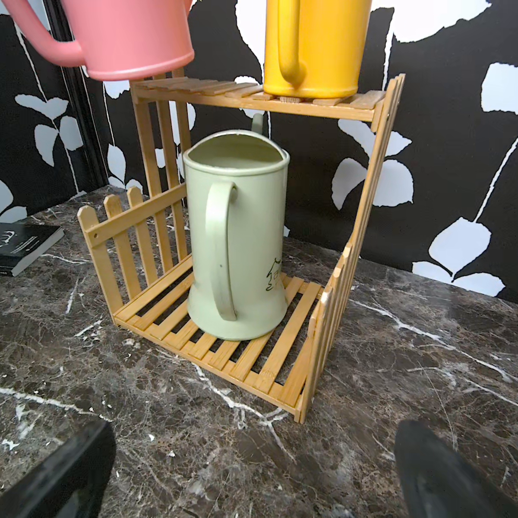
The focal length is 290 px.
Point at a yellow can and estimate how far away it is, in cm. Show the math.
Pixel: (316, 31)
Endpoints: (266, 45), (363, 50)
Size in pixels = sqrt((363 - 266)^2 + (50 - 45)^2) = 97 px
Real size ≈ 8.5 cm
Depth = focal length * real size / size in pixels = 290 * 8.5 / 97 = 25.4 cm
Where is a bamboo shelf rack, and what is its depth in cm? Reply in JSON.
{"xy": [152, 308], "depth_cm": 43.8}
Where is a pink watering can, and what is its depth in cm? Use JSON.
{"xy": [131, 42], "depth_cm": 21.9}
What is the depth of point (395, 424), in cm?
32.0
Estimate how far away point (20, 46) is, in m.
0.640
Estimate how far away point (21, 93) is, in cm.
65.8
